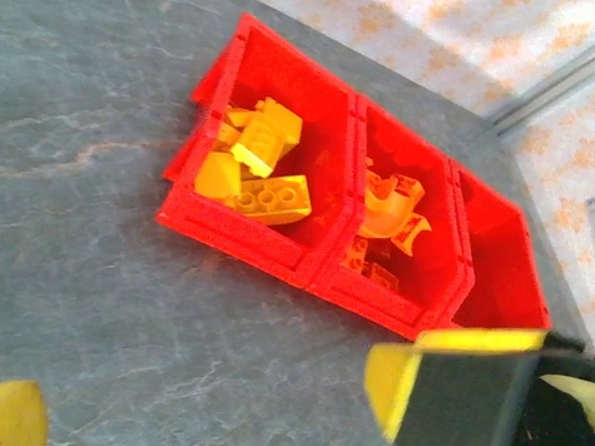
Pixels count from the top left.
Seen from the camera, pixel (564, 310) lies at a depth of 68.5 centimeters.
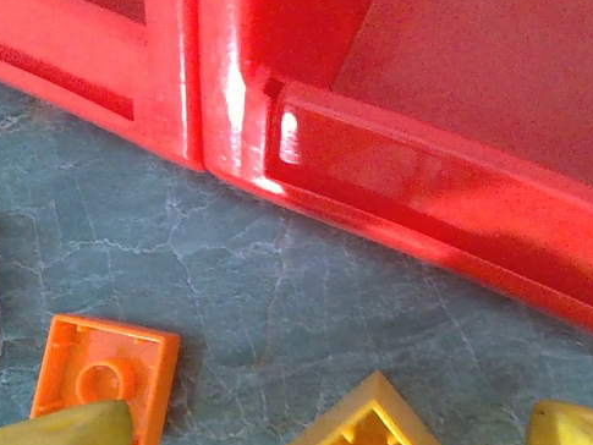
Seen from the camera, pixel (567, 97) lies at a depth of 12.1 centimeters.
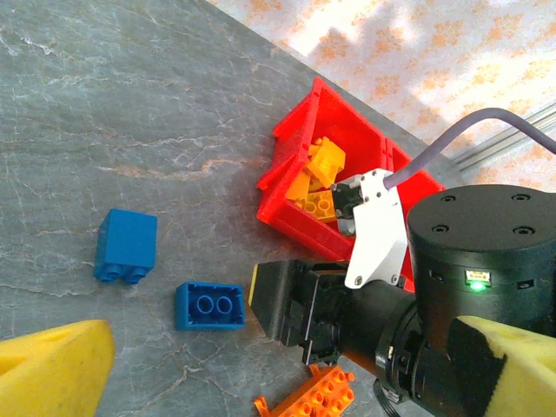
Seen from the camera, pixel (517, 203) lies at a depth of 14.0 centimeters.
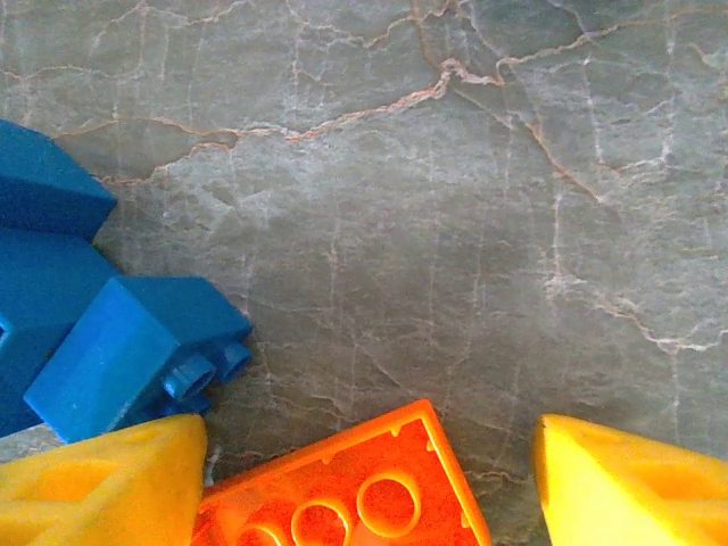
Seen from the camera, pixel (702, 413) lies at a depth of 9.0 centimeters.
